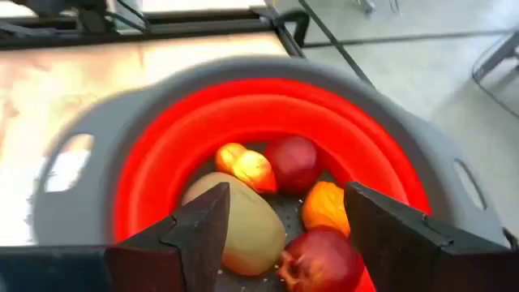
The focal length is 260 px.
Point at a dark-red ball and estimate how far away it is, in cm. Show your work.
Location: (290, 152)
Edges: (284, 138), (307, 191)
Span in the image = √((307 − 284)² + (191 − 138)²) = 58 px
True span ≈ 4.3 cm
Depth = focal length × true span / span in the image = 260 × 4.3 / 58 = 19.3 cm
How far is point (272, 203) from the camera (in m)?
0.203
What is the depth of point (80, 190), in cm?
12.1
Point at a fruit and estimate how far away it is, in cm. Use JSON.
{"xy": [321, 268], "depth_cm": 15.3}
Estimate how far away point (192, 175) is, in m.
0.204
